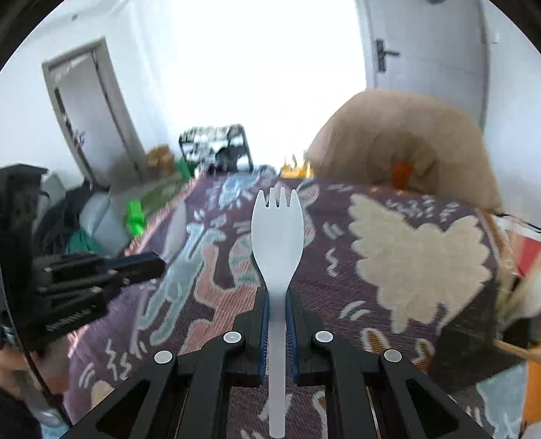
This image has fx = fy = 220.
Query: Relative to the camera, is the point at 274,104 farther off than the point at 322,61? Write 1 for yes and 0 for no.
Result: 1
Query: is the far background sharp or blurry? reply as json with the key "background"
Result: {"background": "blurry"}
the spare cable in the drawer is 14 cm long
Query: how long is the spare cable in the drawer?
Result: 14 cm
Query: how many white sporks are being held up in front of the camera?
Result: just one
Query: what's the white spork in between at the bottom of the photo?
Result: the two black gripper fingers
Query: Seen from the camera, which is farther off, the point at 308,408 or the point at 410,233? Reply in plain English.
Result: Of the point at 308,408 and the point at 410,233, the more distant from the viewpoint is the point at 410,233.
Query: What distance separates the point at 147,216 from the camera? Reply in plain English.
Result: The photo places the point at 147,216 at a depth of 75.8 inches.
Query: Estimate how far from the lens the white plastic spork located at 277,233 is. Reply in plain English.
Result: The distance from the camera to the white plastic spork located at 277,233 is 5.1 inches.
